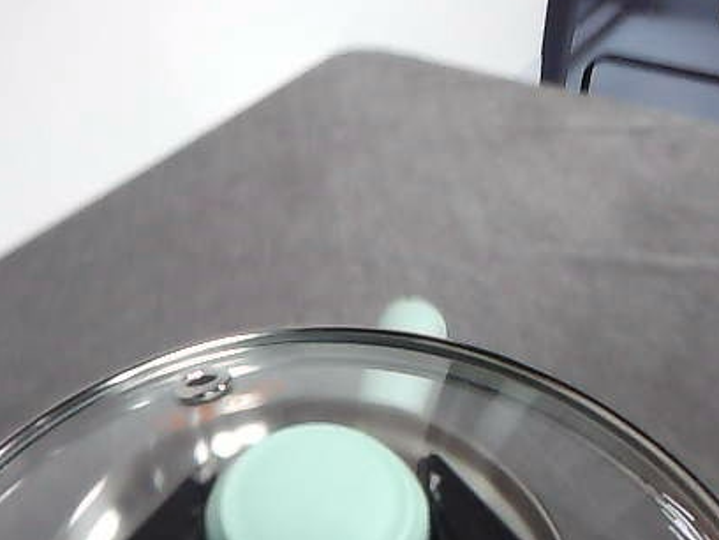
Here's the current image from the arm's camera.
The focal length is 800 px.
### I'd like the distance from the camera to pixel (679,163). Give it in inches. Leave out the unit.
27.9

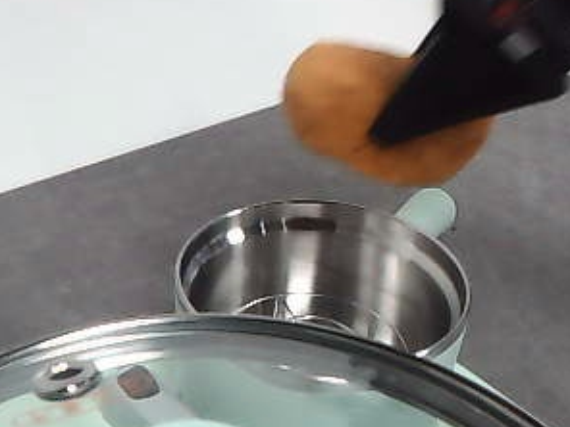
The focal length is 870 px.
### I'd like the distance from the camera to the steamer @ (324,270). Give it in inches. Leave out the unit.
21.0

